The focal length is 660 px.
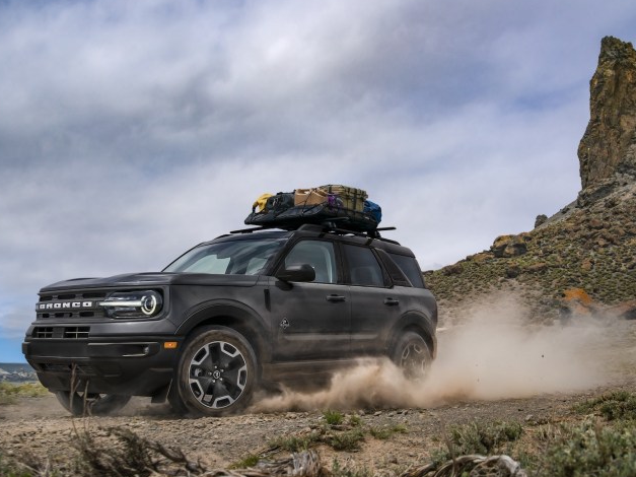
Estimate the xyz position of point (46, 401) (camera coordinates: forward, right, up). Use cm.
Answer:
(957, -386, -232)

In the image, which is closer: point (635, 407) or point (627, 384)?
point (635, 407)

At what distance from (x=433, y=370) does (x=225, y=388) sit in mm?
3798

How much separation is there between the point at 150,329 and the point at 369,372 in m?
2.86

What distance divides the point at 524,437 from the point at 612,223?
61.6 meters

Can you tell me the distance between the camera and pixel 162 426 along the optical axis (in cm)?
564

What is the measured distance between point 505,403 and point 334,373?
2.15 metres

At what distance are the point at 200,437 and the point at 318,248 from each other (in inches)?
126

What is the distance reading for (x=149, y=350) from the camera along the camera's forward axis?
6092mm

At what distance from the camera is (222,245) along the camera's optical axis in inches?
318

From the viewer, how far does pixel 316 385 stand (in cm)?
741

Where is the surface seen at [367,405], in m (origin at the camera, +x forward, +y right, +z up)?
(7.74, 0.58, -1.96)

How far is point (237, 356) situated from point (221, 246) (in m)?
1.85

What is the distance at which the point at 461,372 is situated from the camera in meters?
9.69

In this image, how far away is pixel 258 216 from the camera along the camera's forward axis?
29.2ft

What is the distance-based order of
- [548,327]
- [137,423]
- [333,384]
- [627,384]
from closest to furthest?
1. [137,423]
2. [333,384]
3. [627,384]
4. [548,327]

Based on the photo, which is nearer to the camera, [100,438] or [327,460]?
[327,460]

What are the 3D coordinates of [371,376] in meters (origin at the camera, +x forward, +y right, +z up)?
(7.88, 0.64, -1.65)

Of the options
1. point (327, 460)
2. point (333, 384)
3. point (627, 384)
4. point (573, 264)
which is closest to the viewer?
point (327, 460)

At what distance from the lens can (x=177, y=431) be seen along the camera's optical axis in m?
5.47

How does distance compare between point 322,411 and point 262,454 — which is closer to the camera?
point 262,454

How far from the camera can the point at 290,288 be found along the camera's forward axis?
23.8 ft

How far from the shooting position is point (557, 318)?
133 feet
